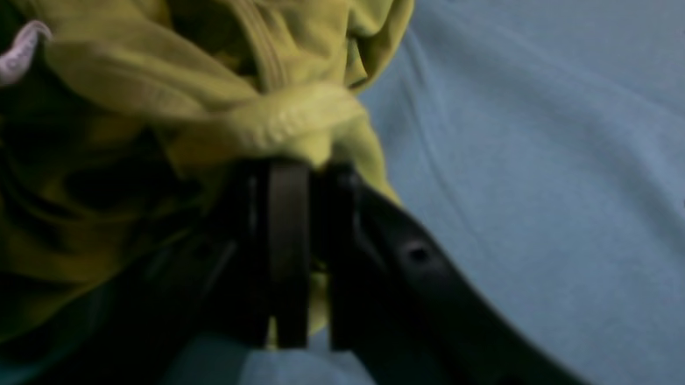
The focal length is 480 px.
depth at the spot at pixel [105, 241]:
18 cm
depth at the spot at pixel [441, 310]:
7 cm
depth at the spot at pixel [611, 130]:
32 cm
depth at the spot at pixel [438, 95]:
29 cm
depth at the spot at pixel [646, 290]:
29 cm
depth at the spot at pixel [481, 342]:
6 cm
